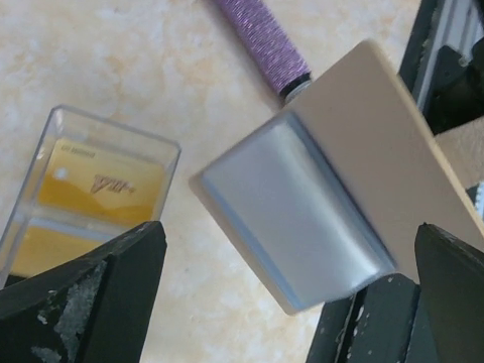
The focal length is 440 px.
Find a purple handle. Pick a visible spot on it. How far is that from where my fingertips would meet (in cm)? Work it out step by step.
Where the fingertips would meet: pixel (286, 236), depth ~ 14.9 cm
Purple handle: pixel (265, 40), depth ~ 43.8 cm
Forward = object depth - fingertip depth = 43.8 - 14.9 = 28.9 cm
Right of the fingertips ~ -2.1 cm
Down from the fingertips ~ -15.9 cm
Straight-line distance = sqrt(forward**2 + right**2 + down**2) = sqrt(28.9**2 + (-2.1)**2 + (-15.9)**2) = 33.1 cm
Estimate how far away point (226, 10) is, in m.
0.450
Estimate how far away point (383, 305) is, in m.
0.445
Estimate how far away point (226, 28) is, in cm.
46.3
